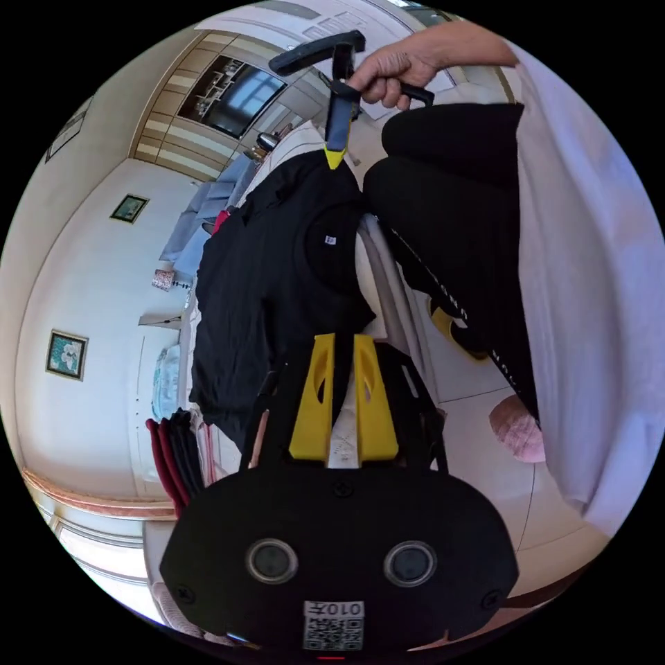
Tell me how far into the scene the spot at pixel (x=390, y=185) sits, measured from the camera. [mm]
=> 243 mm
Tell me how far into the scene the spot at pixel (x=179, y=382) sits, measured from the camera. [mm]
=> 1286 mm
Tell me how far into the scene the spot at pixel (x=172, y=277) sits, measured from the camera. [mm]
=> 1825 mm
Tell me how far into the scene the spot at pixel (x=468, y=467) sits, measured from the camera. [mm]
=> 543 mm
